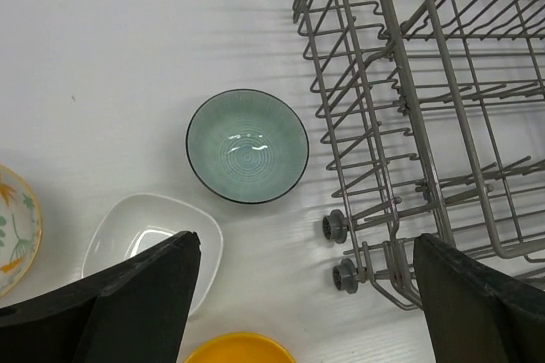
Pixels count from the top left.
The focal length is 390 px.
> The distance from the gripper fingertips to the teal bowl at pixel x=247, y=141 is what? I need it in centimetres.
Estimated at 26.1 cm.
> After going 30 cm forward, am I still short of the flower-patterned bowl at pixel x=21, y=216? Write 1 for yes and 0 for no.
0
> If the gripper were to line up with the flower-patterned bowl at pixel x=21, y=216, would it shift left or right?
Left, that's it.
